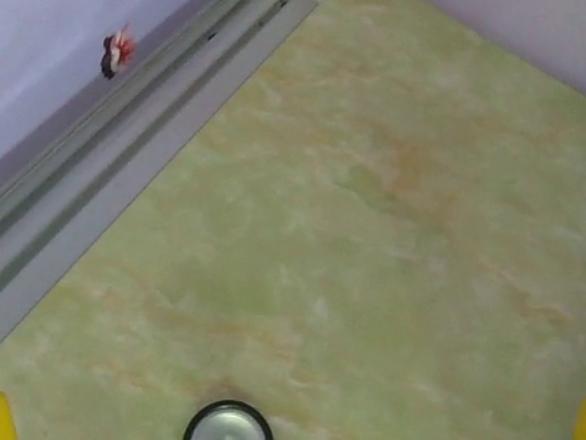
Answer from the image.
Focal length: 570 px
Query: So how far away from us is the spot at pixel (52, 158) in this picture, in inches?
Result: ~14.5in
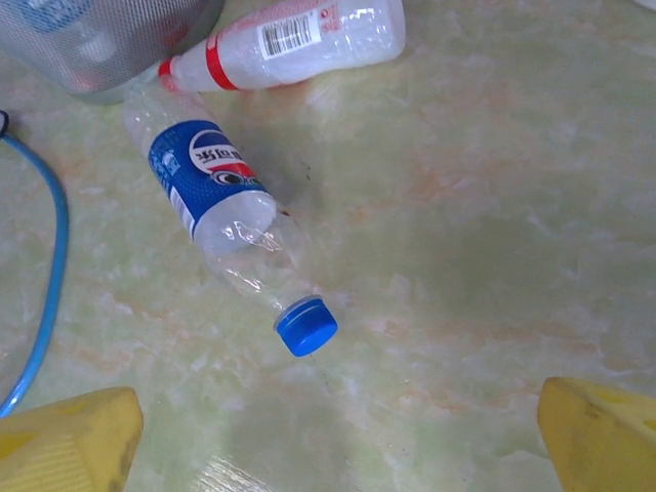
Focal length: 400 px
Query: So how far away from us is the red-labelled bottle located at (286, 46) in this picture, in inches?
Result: ~10.8in
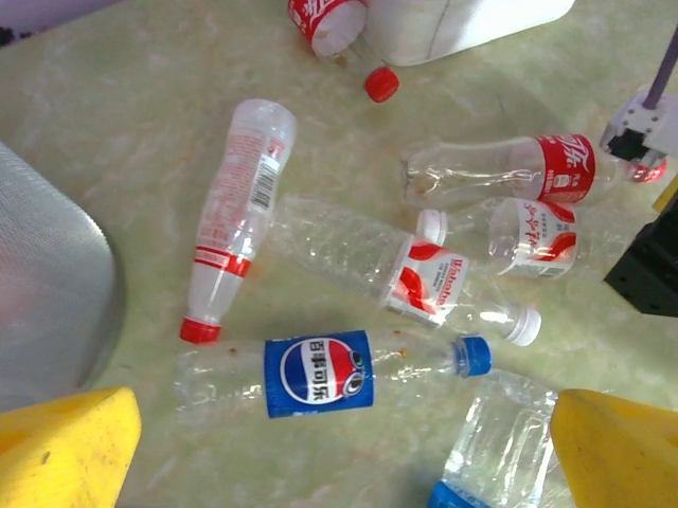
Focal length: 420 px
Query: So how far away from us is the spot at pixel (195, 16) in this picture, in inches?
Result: ~17.1in
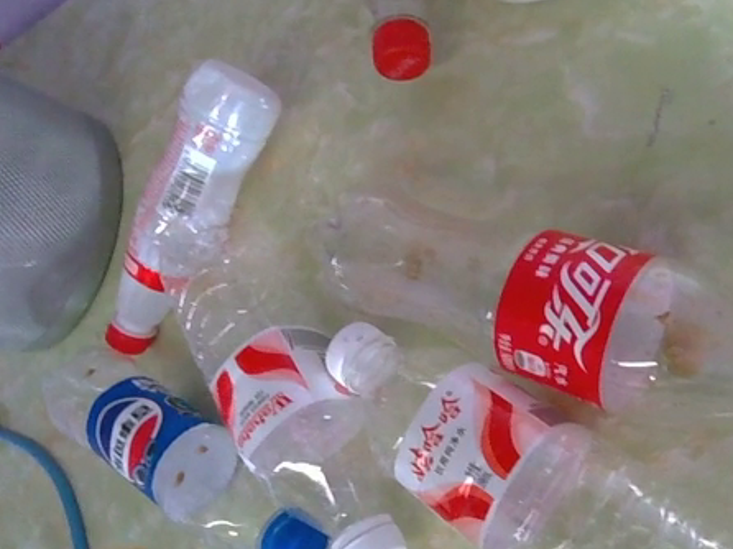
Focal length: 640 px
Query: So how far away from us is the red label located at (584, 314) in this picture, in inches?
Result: ~8.5in
